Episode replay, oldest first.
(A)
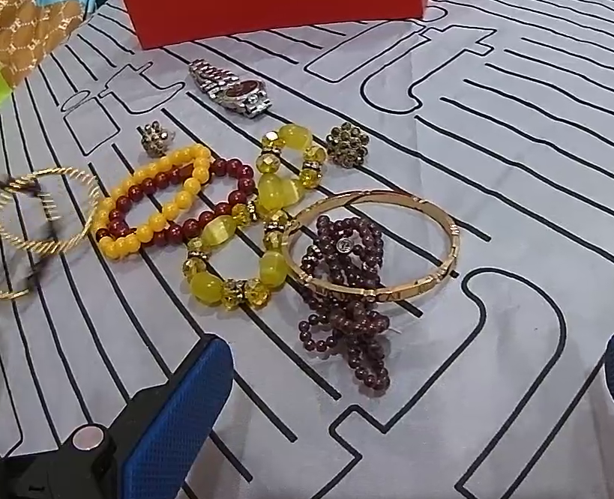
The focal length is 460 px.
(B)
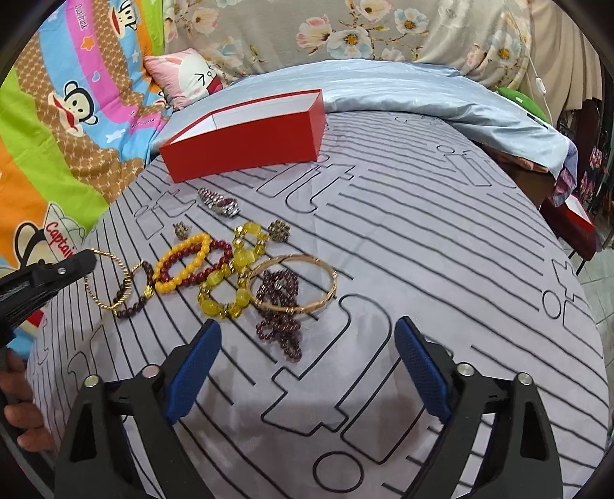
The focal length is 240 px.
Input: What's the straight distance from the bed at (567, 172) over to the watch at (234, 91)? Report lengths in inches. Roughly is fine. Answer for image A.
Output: about 7 in
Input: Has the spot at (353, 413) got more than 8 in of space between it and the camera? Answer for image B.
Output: no
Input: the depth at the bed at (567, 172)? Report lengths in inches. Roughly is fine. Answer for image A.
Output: about 6 in
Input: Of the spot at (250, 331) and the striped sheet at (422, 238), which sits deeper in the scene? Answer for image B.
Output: the striped sheet at (422, 238)
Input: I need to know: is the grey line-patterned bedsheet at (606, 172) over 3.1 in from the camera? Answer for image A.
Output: yes
